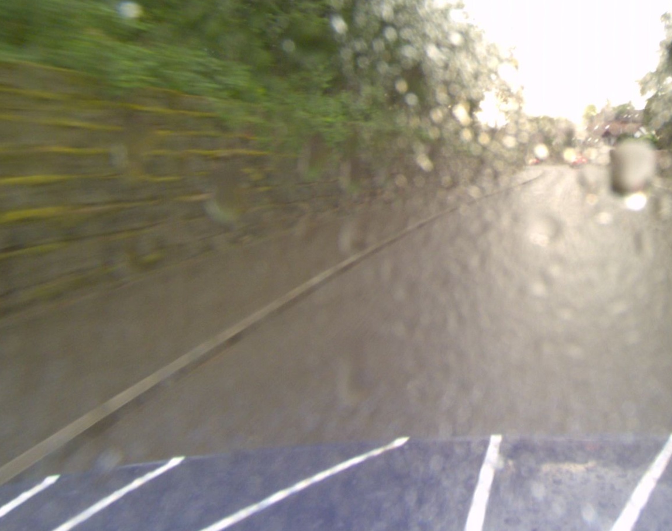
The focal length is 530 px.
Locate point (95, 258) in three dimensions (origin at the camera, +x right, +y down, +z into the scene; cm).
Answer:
(-264, -17, 747)

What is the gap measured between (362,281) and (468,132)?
26.4 metres

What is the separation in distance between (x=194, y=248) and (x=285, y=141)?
454 cm

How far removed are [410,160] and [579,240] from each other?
11.1 metres

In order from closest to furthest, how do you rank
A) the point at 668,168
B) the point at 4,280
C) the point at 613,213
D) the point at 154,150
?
the point at 4,280 < the point at 154,150 < the point at 613,213 < the point at 668,168

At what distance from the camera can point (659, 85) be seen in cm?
3004

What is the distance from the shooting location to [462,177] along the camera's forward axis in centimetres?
2723

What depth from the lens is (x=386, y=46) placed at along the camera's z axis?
23.4 m

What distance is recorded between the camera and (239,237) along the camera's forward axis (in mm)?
10506

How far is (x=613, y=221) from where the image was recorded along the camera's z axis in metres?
13.6

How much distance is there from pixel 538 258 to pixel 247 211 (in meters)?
5.45

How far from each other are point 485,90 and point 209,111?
5201 centimetres

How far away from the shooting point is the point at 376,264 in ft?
29.9

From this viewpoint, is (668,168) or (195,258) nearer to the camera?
(195,258)

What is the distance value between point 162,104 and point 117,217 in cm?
261

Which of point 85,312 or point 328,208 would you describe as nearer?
point 85,312

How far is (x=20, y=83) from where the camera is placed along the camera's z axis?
21.1ft

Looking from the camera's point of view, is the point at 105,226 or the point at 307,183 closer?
the point at 105,226

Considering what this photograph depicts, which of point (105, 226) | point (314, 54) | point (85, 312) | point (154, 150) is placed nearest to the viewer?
point (85, 312)

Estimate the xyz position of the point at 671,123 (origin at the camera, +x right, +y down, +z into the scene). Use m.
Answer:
(20.92, -8.56, 28.59)

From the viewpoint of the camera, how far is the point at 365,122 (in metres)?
19.5

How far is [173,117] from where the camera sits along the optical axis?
979cm

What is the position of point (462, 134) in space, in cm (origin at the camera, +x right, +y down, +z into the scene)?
(777, -798, 3180)
